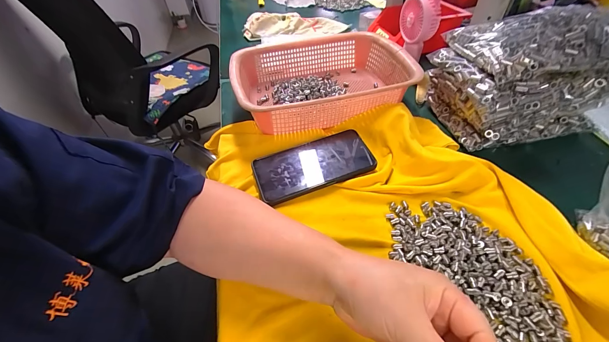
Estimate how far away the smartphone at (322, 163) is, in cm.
37.0
